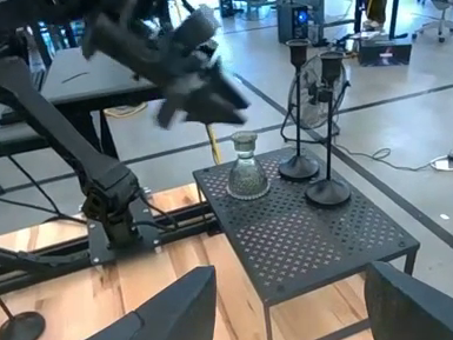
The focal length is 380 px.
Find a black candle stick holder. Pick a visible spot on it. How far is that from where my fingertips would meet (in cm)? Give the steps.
Where the fingertips would meet: pixel (295, 277), depth ≈ 10.9 cm
Black candle stick holder: pixel (327, 192), depth ≈ 56.7 cm
Forward = object depth - fingertip depth = 56.7 - 10.9 = 45.8 cm
Right of the fingertips ≈ 9.3 cm
Down from the fingertips ≈ -4.8 cm
Straight-line distance = √(forward² + right² + down²) = √(45.8² + 9.3² + (-4.8)²) = 47.0 cm
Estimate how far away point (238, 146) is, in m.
0.56
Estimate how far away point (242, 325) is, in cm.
56.7
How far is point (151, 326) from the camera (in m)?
0.07
